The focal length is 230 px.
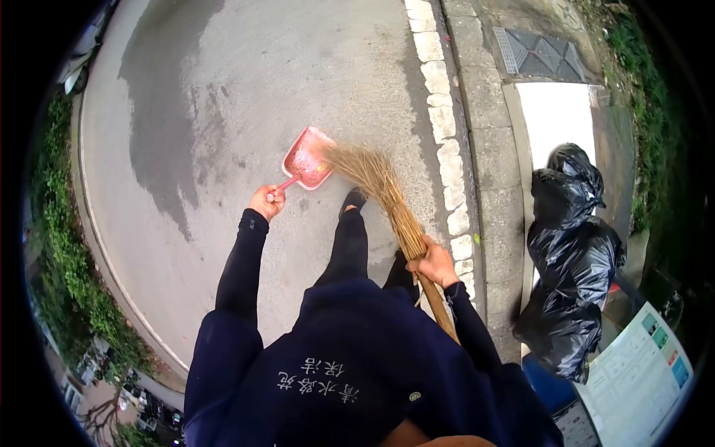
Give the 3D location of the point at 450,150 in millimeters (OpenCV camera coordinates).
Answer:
(423, -452, 1143)

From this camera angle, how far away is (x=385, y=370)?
0.20 m

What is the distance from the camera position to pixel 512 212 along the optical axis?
1237 millimetres

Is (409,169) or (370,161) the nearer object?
(370,161)

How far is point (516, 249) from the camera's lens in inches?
54.31

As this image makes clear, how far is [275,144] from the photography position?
3.644ft

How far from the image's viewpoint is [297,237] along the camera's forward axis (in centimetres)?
131.8

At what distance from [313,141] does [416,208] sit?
67.6 centimetres

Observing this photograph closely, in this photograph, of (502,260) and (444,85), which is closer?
(444,85)

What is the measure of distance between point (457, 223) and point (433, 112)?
669 mm

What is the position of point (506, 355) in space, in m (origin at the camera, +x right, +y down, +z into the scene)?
(1.702, 1.569, 2.267)

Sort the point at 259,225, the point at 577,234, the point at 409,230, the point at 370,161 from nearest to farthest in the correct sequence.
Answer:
the point at 259,225 < the point at 409,230 < the point at 370,161 < the point at 577,234

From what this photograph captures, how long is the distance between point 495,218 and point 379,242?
73.3 cm

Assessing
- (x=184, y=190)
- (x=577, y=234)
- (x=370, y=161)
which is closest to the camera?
(x=370, y=161)

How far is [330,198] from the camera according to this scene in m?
1.24

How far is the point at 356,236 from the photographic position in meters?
0.87

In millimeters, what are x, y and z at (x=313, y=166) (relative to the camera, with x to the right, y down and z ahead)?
(-313, -348, 1132)

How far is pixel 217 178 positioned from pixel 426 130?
4.226ft

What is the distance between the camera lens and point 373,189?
797 mm

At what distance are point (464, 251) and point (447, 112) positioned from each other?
0.86 metres

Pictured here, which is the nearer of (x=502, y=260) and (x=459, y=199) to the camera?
(x=459, y=199)

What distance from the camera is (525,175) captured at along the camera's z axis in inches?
42.98

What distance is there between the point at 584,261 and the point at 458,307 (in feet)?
3.73
